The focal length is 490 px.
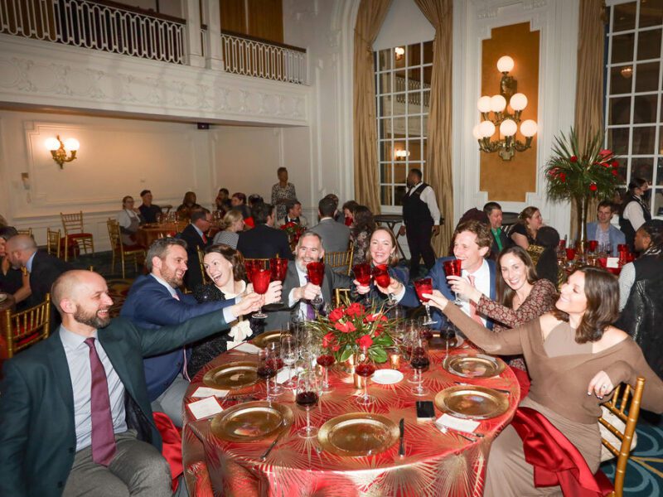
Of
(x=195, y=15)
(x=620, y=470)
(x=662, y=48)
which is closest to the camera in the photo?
(x=620, y=470)

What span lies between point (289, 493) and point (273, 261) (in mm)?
1148

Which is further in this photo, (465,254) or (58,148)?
(58,148)

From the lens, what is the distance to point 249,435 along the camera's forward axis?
1790 mm

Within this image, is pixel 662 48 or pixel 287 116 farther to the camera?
pixel 287 116

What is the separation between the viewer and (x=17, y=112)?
9.23 meters

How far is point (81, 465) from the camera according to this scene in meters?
2.05

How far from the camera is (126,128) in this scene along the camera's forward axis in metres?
10.9

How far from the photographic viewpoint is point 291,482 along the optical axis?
5.28 feet

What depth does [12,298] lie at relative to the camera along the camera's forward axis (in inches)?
142

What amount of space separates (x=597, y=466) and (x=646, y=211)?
4.89m

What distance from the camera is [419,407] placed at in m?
1.91

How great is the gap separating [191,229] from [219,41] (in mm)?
3931

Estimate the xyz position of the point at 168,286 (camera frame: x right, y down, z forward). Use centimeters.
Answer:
(-95, 22, 285)

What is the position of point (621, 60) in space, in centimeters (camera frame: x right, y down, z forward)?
(393, -255, 668)

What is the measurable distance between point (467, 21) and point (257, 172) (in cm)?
574

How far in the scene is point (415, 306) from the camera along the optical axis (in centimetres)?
329

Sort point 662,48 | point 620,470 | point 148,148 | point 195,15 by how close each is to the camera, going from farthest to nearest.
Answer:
point 148,148 > point 195,15 > point 662,48 > point 620,470

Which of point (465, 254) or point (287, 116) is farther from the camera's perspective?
point (287, 116)

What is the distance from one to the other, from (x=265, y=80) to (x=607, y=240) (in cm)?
637

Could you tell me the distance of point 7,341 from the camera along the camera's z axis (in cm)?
301

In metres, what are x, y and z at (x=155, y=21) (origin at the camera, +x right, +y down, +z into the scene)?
(-2.73, -3.51, 7.61)

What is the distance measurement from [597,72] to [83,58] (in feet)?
22.9
